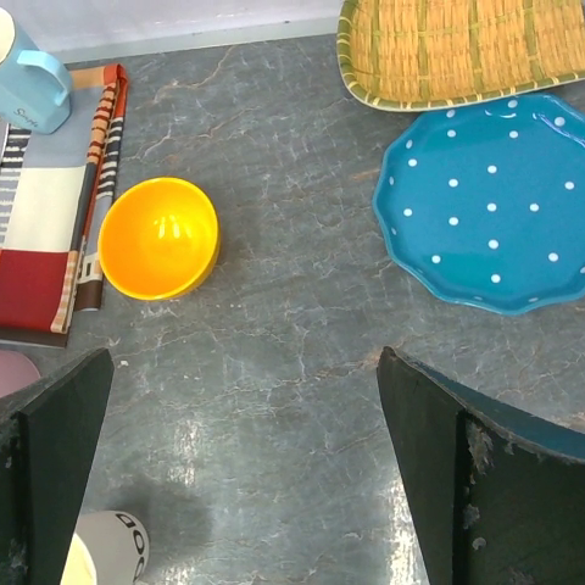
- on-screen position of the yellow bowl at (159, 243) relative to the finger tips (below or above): above
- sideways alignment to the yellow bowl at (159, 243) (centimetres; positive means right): -8
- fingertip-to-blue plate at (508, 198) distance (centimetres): 35
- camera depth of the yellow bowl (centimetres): 45
